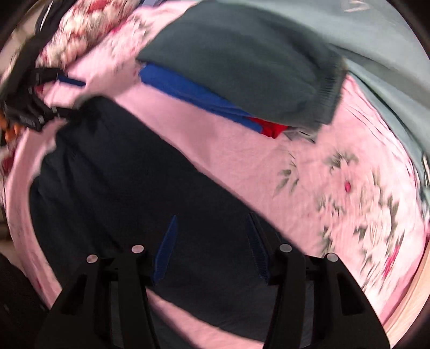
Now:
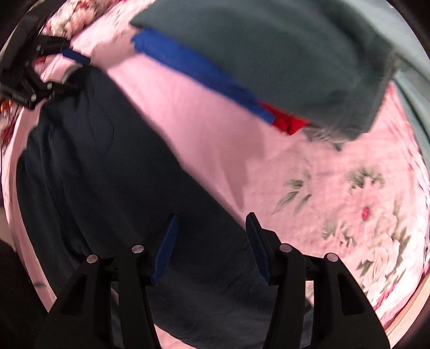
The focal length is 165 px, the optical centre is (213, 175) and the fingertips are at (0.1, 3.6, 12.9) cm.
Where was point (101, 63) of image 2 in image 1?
[107, 92]
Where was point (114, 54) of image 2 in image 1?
[119, 84]
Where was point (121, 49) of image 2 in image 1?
[125, 80]
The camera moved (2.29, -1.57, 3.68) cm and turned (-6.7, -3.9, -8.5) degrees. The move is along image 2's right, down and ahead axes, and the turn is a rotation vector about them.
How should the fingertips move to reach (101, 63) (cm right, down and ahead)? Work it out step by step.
In image 1: (107, 92)
Lens distortion: too large to triangulate
Depth by eye ≈ 13.5 cm
Right of the camera ≈ -14.2 cm
Down from the camera ≈ -14.3 cm
From the fingertips = (right, down, depth) - fingertips = (-14.2, -14.3, 13.5) - (0.1, 3.6, 12.9) = (-14.3, -17.9, 0.6) cm
If I closed now, would that point be between the fingertips? no
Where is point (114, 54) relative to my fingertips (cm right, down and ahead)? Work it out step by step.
In image 1: (119, 84)
Lens distortion: too large to triangulate
Depth by eye ≈ 13.5 cm
Right of the camera ≈ -12.3 cm
Down from the camera ≈ -15.2 cm
From the fingertips = (right, down, depth) - fingertips = (-12.3, -15.2, 13.5) - (0.1, 3.6, 12.9) = (-12.4, -18.8, 0.6) cm
If I closed now, would that point be between the fingertips? no
